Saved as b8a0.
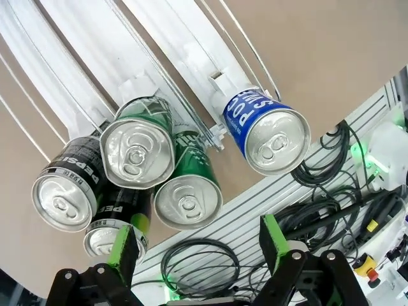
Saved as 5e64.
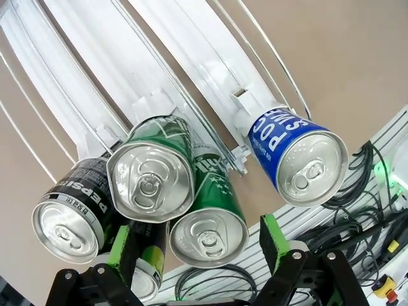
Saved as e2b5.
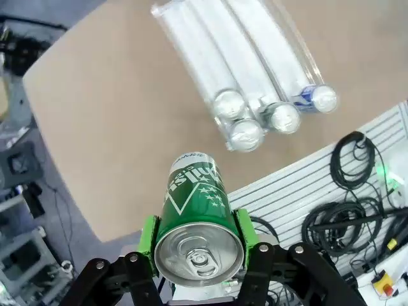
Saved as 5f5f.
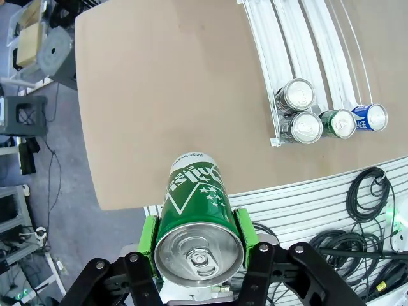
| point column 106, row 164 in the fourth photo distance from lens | 57.6 cm. |
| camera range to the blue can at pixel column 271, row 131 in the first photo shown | 15.2 cm. |
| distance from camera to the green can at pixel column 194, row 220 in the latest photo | 11.7 cm. |
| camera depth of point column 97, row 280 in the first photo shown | 8.4 cm. |
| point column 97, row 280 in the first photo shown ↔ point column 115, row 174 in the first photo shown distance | 7.9 cm. |
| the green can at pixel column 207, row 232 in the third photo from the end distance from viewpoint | 13.8 cm. |
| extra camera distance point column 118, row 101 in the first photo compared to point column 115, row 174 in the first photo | 10.7 cm. |
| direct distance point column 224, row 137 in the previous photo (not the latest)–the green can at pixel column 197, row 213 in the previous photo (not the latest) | 41.4 cm. |
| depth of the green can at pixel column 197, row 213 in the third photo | 12.1 cm. |
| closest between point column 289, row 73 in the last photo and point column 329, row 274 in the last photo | Point column 329, row 274 in the last photo. |
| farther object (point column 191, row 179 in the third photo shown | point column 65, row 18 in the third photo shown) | Point column 65, row 18 in the third photo shown. |
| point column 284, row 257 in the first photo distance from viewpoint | 9.7 cm. |
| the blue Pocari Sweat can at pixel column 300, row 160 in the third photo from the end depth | 12.6 cm. |
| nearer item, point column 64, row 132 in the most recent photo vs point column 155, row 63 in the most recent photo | Point column 155, row 63 in the most recent photo. |
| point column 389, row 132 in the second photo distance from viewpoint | 42.8 cm. |
